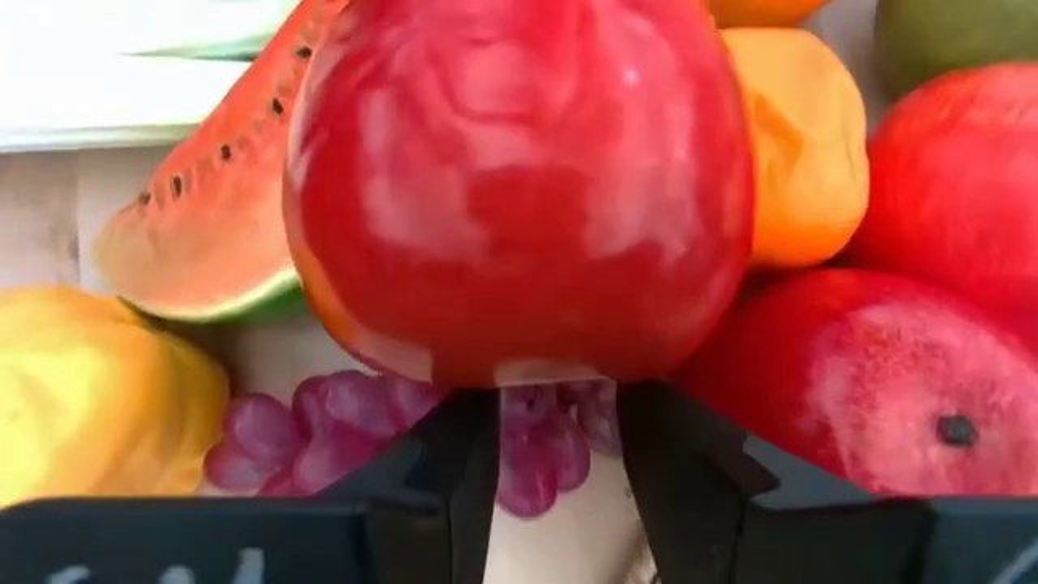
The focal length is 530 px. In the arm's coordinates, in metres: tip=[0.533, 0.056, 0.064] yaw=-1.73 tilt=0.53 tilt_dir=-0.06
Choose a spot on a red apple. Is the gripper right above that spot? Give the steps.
Red apple: pixel (519, 188)
Where the gripper would land: (567, 384)
Gap right in the picture ≈ -0.007 m
Gap up in the picture ≈ 0.024 m
Picture right, in the arm's axes = (cos(yaw), sin(yaw)) = (cos(-1.73), sin(-1.73)) = (-0.159, -0.987)
Picture up, in the arm's axes = (-sin(yaw), cos(yaw)) = (0.987, -0.159)
Move = gap right × picture right + gap up × picture up = -0.007 × (-0.159, -0.987) + 0.024 × (0.987, -0.159) = (0.025, 0.003) m
Goal = tip + move = (0.533, 0.056) + (0.025, 0.003) = (0.558, 0.059) m
Distance to move = √(0.025² + 0.003²) = 0.025 m
Lined up (within 0.02 m)? 0.025 ≥ 0.02, so no
